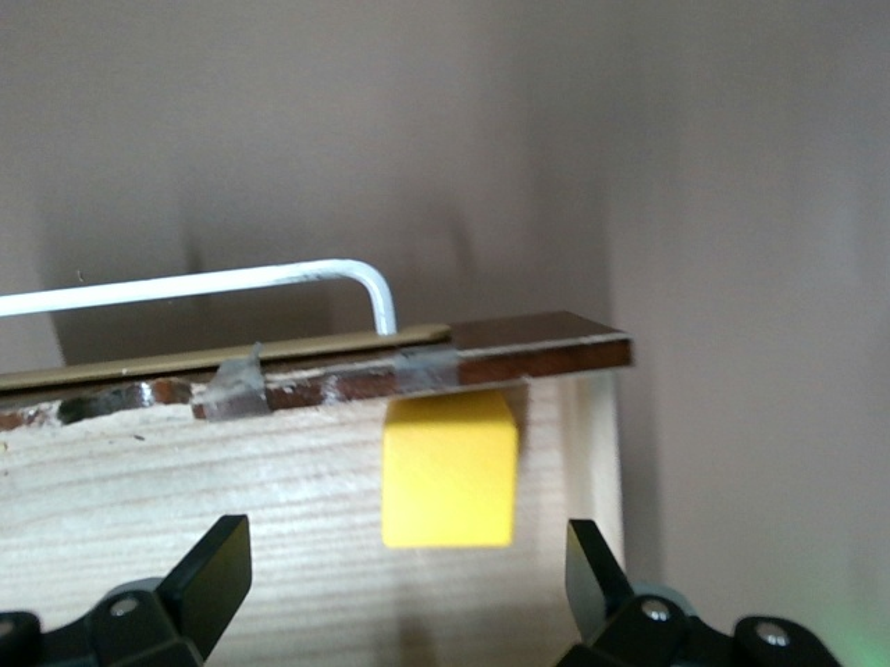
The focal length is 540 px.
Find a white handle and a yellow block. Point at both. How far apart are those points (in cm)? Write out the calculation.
White handle: pixel (303, 271), depth ≈ 19.7 cm
Yellow block: pixel (449, 445), depth ≈ 19.4 cm
Gap in the image plane ≈ 8.2 cm
Depth gap = 19.7 - 19.4 = 0.3 cm
Distance = √(gap in the image plane² + depth gap²) = √(8.2² + 0.3²) = 8.2 cm
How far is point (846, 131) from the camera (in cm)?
33.7
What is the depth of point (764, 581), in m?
0.397
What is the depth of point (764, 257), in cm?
35.1
